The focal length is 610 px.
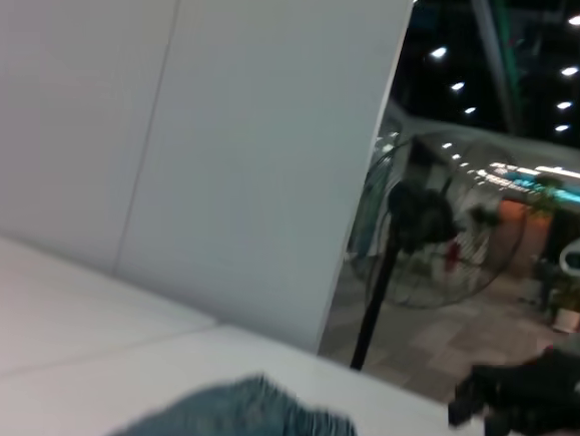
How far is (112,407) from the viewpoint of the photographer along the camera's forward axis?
1.872ft

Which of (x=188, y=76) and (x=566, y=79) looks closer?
(x=188, y=76)

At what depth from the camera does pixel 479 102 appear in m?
5.763

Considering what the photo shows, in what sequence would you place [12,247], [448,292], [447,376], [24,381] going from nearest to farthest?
1. [24,381]
2. [12,247]
3. [447,376]
4. [448,292]

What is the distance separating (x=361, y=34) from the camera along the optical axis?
0.955m

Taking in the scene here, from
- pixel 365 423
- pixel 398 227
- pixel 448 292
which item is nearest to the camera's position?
pixel 365 423

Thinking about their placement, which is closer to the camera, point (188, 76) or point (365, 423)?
point (365, 423)

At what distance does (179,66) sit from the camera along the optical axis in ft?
3.470

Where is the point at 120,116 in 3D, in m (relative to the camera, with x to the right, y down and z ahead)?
(-0.302, -0.181, 1.096)

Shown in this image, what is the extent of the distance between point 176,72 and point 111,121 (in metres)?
0.153

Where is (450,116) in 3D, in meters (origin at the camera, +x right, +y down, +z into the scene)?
(1.524, -0.964, 5.843)

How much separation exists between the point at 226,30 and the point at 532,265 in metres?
4.891

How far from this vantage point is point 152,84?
107.4 cm

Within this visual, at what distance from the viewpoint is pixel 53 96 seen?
1.142 m

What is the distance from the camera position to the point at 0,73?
3.872ft

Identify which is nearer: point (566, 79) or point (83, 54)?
point (83, 54)

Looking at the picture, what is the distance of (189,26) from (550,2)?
14.668ft

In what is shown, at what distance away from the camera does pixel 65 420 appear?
1.713 feet

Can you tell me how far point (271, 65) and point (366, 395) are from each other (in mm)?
540

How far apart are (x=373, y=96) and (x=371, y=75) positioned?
0.108ft

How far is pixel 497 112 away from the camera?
18.763 feet

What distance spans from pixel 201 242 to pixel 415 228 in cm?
92.0

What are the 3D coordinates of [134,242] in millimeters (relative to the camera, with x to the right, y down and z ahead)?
(-276, 43, 1085)
